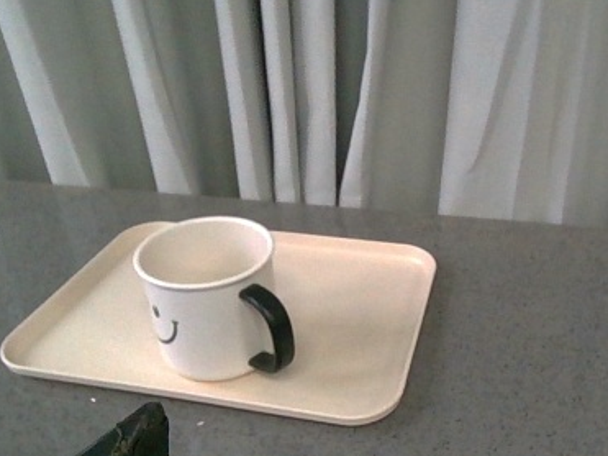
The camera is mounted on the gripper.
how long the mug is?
I'd say 0.122 metres.
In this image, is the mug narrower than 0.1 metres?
yes
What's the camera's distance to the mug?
The depth is 0.493 metres.
